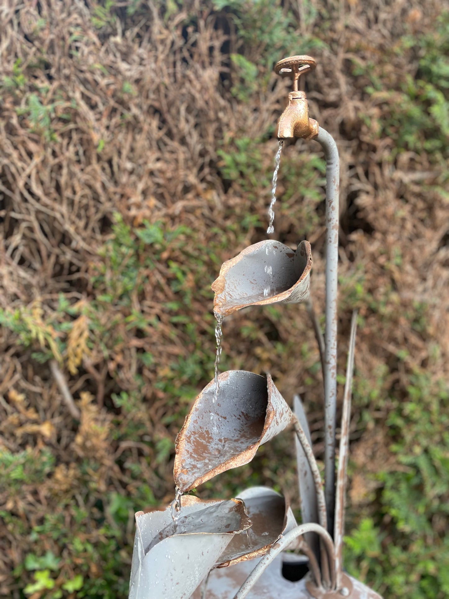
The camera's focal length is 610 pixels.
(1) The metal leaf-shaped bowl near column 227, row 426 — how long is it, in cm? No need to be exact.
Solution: about 14 centimetres
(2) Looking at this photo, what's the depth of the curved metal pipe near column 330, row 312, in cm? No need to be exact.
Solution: about 78 centimetres
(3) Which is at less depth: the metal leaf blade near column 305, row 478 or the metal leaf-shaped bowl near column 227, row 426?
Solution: the metal leaf-shaped bowl
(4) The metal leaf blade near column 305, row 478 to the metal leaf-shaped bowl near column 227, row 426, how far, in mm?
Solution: about 265 millimetres
